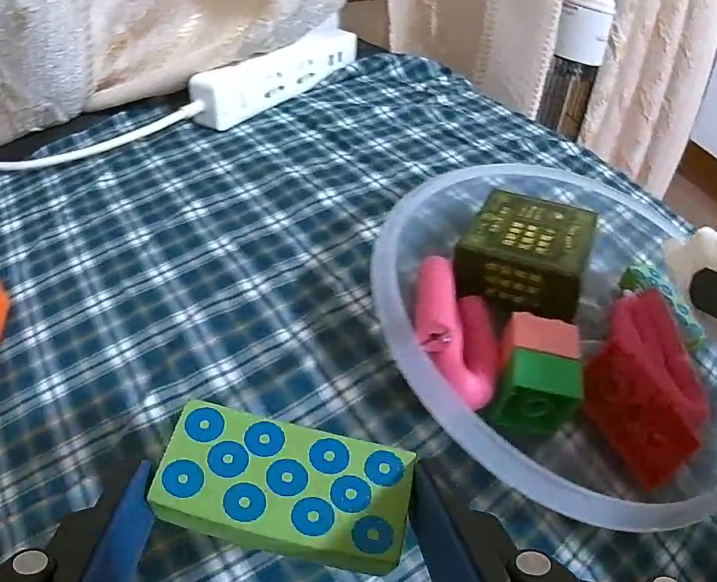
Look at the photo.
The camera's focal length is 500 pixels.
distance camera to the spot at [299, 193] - 31.0 centimeters
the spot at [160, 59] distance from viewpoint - 37.3 centimeters
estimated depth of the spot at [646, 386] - 18.5 centimeters
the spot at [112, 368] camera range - 20.9 centimeters
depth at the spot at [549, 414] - 19.2 centimeters
